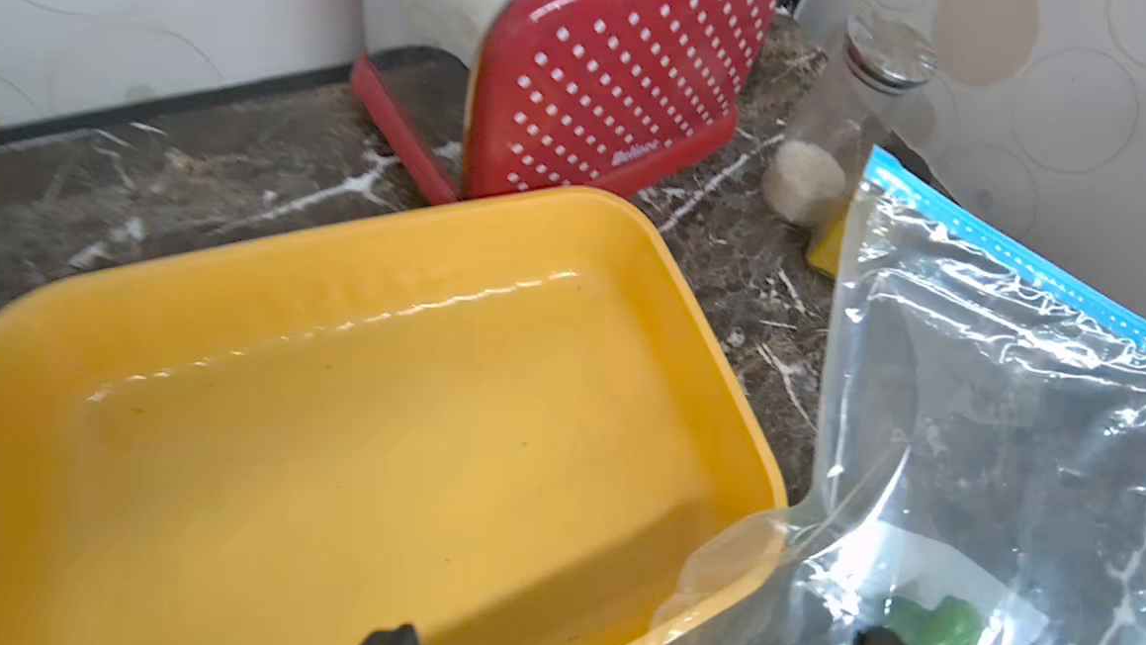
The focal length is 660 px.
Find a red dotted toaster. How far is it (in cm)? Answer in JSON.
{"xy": [561, 58], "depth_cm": 36.8}
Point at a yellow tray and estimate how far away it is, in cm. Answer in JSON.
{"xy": [277, 446], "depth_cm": 36.6}
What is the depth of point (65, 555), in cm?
31.6
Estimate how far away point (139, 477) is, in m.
0.341
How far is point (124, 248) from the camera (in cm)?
40.5
